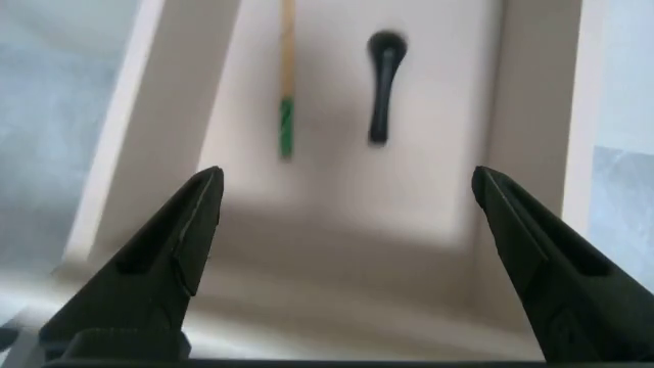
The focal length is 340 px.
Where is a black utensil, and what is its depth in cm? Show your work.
Location: (386, 44)
Opposite edges: (387, 31), (387, 138)
Apparent size = 138 − 31 = 107 px
Physical size ≈ 12.9 cm
Depth = focal length × physical size / apparent size = 340 × 12.9 / 107 = 41.0 cm
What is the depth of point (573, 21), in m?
0.26
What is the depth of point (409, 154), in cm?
40.1
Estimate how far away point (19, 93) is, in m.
0.88
